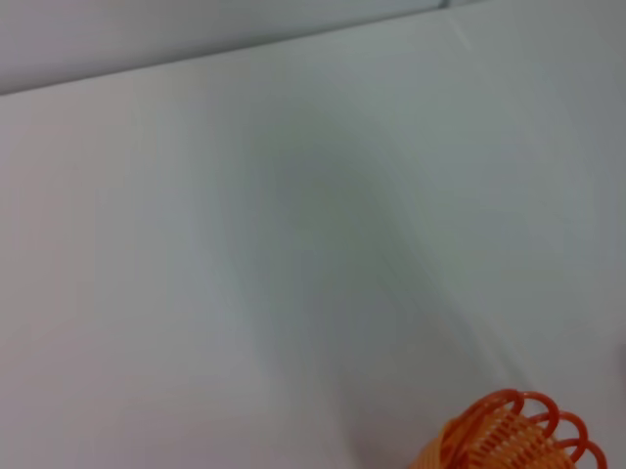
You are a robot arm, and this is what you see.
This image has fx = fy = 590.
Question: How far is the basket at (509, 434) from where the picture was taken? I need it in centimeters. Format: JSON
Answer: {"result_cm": 30.2}

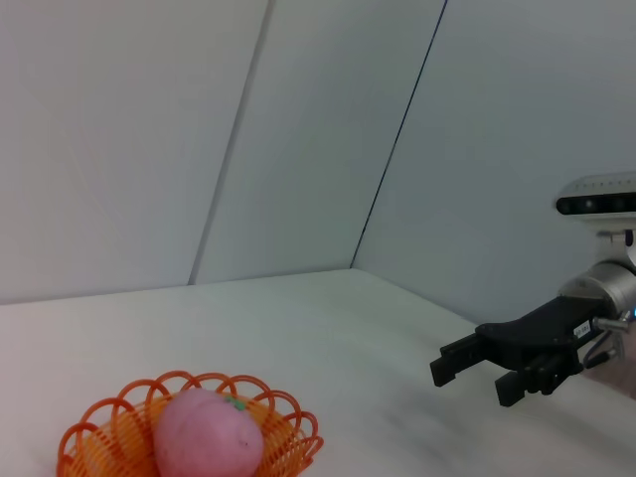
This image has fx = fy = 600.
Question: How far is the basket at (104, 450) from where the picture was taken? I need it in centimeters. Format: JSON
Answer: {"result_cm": 36.7}

